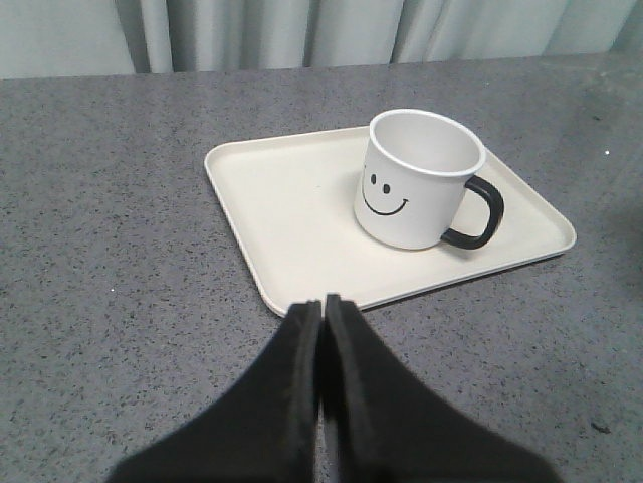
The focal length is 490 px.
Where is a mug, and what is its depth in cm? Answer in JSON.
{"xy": [423, 158], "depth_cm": 43.2}
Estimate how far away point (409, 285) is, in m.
0.386
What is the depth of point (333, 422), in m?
0.094
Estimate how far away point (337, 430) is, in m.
0.089
